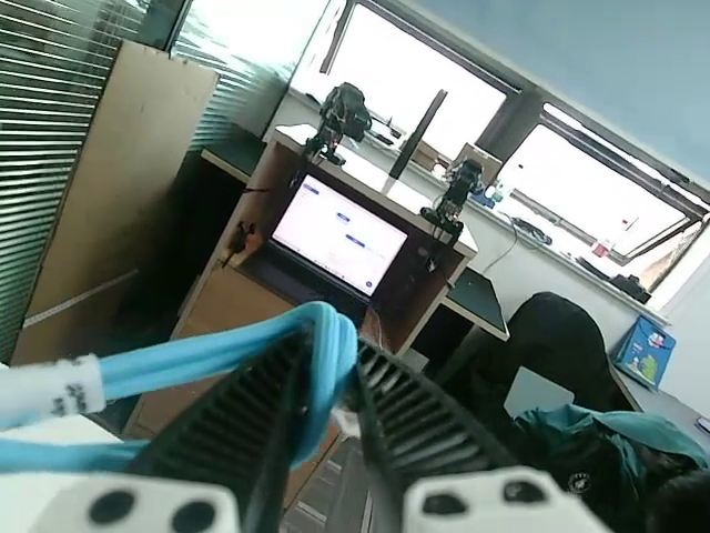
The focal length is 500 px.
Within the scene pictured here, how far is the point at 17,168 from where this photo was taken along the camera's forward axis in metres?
0.98

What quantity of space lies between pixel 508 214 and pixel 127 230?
161.5 cm

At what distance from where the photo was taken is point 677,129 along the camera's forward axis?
83.96 inches

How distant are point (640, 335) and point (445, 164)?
1230 millimetres

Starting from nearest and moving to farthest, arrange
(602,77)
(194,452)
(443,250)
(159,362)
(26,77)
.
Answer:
(194,452) → (159,362) → (26,77) → (443,250) → (602,77)

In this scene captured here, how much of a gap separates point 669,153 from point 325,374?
2494 mm

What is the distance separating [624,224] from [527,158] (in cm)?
56.7

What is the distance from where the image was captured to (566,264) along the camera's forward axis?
229.0cm

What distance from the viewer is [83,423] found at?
0.50 meters

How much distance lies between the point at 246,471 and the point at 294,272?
127.7 cm

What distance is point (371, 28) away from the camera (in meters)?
2.17

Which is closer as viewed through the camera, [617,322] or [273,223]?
[273,223]

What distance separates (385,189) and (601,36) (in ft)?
4.70

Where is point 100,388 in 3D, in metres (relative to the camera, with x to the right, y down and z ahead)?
(-0.060, 0.028, 0.114)

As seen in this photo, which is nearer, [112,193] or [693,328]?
[112,193]

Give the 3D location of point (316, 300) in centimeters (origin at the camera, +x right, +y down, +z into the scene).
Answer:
(-12.4, 8.5, 127.0)

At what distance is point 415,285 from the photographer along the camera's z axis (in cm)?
131.0

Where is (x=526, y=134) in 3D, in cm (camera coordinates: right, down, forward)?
(72.1, -59.1, 224.2)

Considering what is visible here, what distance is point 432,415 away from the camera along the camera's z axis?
99 millimetres

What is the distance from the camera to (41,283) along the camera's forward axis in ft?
3.99

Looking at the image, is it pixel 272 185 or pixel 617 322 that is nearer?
pixel 272 185

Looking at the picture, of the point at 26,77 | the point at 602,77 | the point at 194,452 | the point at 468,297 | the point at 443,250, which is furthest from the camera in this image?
the point at 602,77

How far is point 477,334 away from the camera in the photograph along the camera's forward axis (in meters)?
2.02
